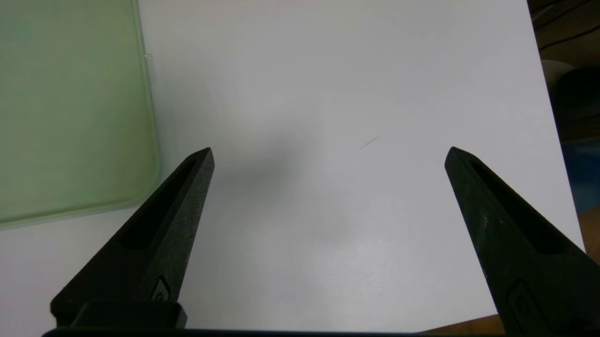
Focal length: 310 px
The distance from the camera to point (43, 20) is 29 centimeters.
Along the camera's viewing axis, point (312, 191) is 29 centimeters out.
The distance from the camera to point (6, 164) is 27 centimeters.
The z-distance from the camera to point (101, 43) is 29 centimeters.
